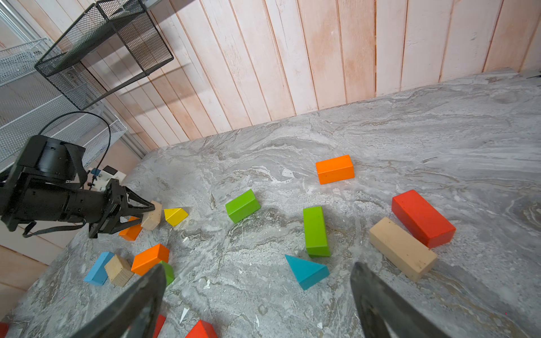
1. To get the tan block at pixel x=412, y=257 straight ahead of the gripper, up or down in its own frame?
It's down.
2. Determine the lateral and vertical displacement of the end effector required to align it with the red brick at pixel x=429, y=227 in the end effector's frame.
The gripper should go 0.194 m right and 0.067 m down.
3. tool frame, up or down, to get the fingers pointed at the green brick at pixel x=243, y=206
Shift down.
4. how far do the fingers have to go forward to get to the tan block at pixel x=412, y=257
Looks like 0.081 m.
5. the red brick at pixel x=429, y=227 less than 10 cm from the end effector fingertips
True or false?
false
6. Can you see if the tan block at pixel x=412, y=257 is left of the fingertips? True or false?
false
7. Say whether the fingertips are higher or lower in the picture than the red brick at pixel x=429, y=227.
In the picture, the fingertips appear lower than the red brick at pixel x=429, y=227.
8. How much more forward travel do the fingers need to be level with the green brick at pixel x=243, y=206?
0.230 m.
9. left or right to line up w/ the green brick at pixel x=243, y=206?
My answer: left.
